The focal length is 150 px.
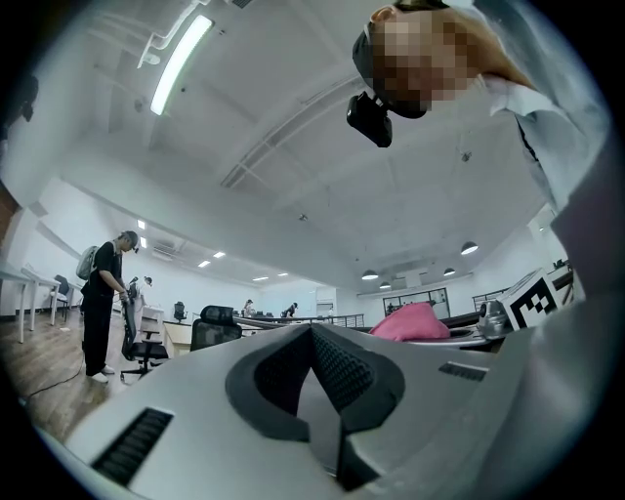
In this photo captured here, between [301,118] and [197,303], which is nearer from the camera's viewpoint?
[301,118]

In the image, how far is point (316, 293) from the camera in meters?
6.080

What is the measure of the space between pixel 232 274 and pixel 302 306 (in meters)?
3.586

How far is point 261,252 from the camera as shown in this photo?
3.145m

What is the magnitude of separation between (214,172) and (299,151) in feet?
5.480

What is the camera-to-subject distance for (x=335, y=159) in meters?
2.459

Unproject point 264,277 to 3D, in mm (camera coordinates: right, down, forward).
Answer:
(-2288, 1299, 6657)

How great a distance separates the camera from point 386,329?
18.8cm

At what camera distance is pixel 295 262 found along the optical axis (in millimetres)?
3911

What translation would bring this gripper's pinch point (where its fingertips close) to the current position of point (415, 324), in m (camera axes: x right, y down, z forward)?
(0.129, 0.047, 0.052)

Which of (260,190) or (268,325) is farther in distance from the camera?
(260,190)

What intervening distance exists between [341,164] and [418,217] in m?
2.955

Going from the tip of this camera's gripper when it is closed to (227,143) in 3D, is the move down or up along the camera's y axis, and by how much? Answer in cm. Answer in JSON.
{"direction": "up", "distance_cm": 178.3}

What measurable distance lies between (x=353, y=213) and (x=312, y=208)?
113.5cm

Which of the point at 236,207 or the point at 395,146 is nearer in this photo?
the point at 395,146

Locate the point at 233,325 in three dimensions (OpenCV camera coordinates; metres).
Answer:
(-0.692, 0.662, 1.120)

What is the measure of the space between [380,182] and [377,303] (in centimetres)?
537.8

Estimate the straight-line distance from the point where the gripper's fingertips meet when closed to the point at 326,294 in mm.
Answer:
6156

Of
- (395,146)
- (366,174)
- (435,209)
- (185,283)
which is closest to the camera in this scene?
(395,146)

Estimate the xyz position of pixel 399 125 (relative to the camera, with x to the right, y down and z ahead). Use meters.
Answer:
(1.393, -2.005, 1.739)

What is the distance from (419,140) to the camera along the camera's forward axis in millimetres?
1891

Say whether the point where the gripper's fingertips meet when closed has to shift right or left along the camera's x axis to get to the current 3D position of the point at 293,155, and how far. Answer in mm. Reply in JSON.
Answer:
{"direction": "left", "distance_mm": 356}

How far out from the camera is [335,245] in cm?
546.4

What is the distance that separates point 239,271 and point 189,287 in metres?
2.534

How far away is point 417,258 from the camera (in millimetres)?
6081

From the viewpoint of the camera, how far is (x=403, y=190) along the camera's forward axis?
304.4cm

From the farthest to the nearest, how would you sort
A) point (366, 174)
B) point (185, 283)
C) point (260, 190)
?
point (185, 283) > point (260, 190) > point (366, 174)
